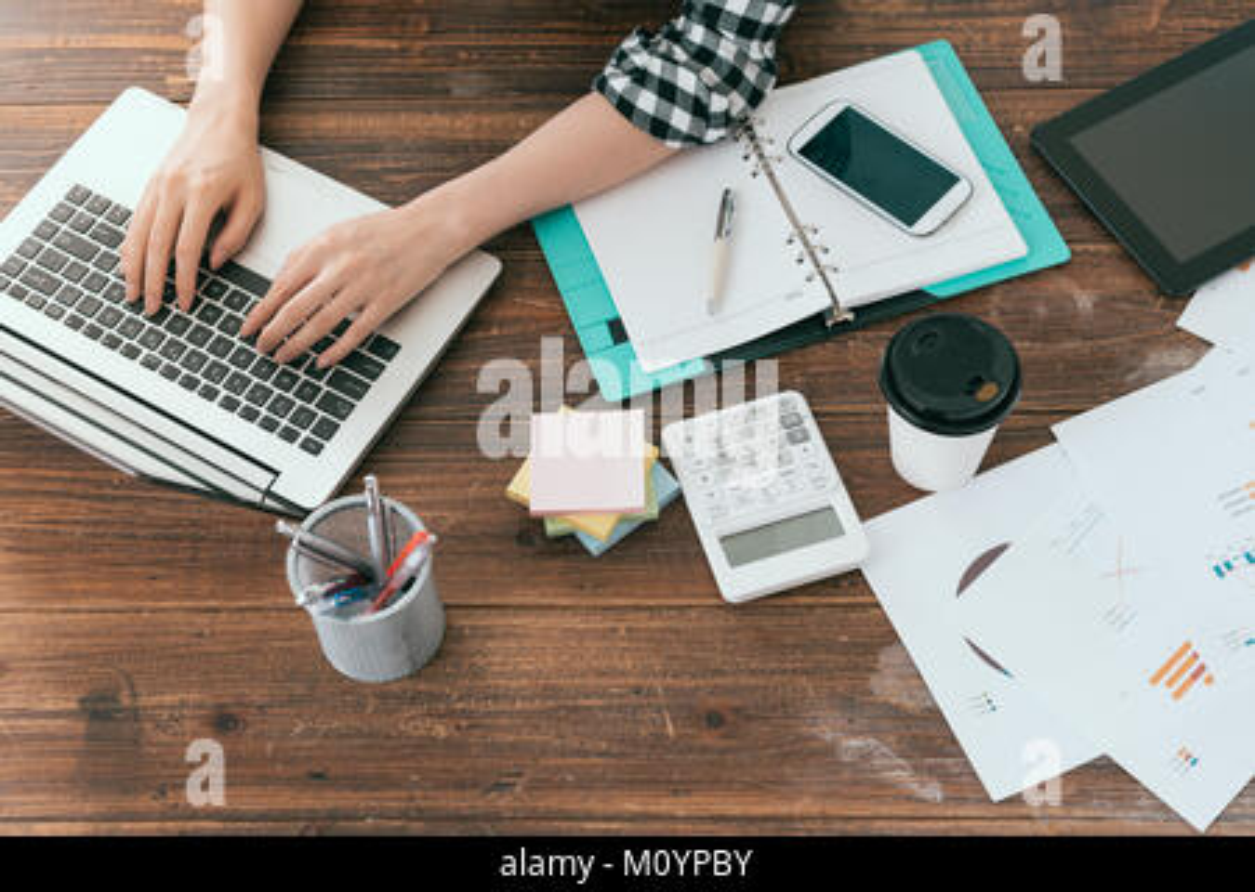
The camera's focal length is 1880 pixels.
Can you estimate how wide the white calculator near (765, 497) actually is? Tell me briefly.
Answer:
Roughly 10 centimetres.
What is the length of the white smartphone near (879, 168) at its widest or tallest, whichever is longer? Tell me briefly.
Answer:
around 12 centimetres
How long would the blue folder near (612, 330) be if I held it up to a ruler? Tell me briefly.
Answer:
Somewhere around 33 centimetres.
How far from the blue folder near (612, 330) is the white smartphone near (879, 168)? Tell me briefly.
Answer:
Around 22 centimetres, point to point.
